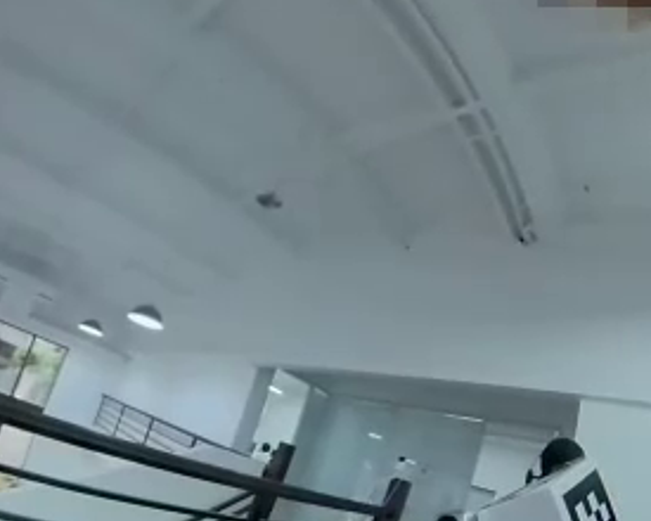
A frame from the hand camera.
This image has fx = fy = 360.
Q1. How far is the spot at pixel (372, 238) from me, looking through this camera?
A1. The spot at pixel (372, 238) sits about 167 in away.

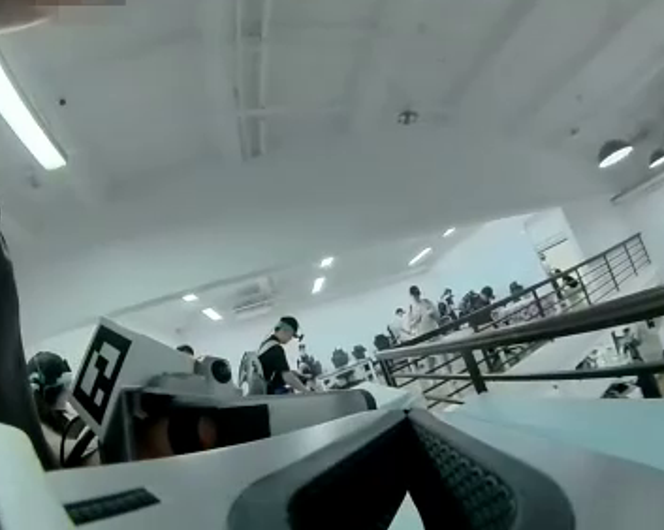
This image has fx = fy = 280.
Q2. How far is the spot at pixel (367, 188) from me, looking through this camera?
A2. The spot at pixel (367, 188) sits about 131 in away.

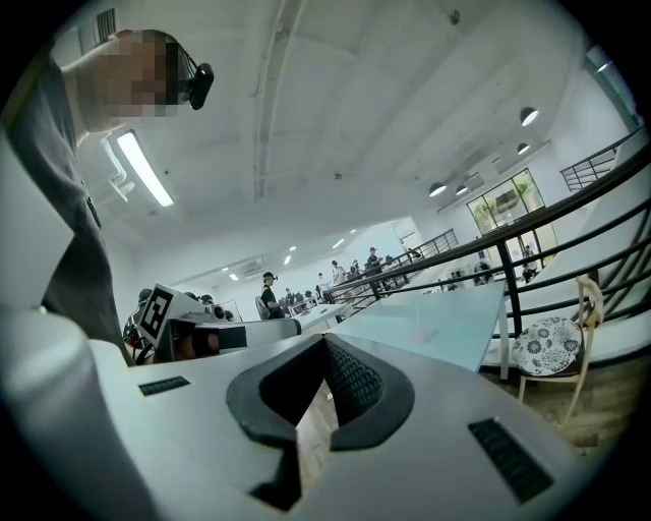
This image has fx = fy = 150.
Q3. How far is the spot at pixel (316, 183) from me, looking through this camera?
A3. The spot at pixel (316, 183) sits about 148 in away.

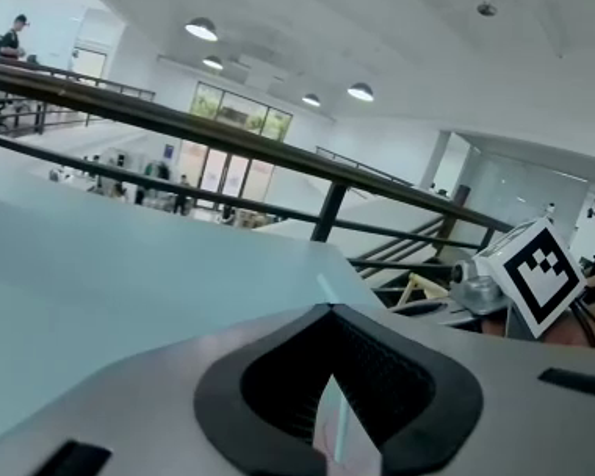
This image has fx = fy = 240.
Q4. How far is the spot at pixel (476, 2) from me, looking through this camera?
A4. The spot at pixel (476, 2) sits about 59 in away.

